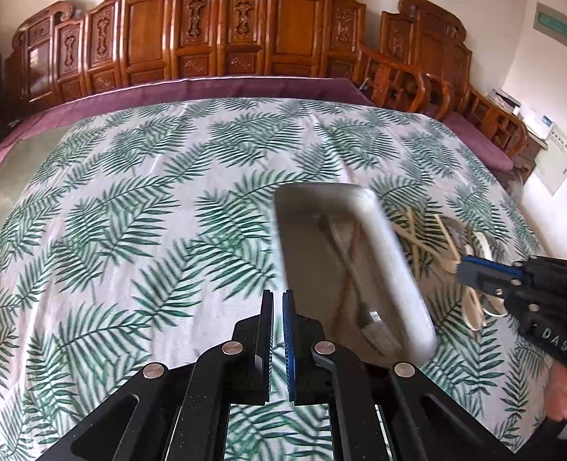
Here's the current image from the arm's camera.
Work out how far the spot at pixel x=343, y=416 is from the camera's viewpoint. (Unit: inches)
2.0
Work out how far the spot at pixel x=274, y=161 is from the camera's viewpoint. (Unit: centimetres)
38.9
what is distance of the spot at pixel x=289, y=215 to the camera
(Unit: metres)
0.307
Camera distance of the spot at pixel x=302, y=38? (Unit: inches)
37.3
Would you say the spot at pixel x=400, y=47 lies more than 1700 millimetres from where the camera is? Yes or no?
No
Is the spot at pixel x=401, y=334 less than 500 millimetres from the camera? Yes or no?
Yes
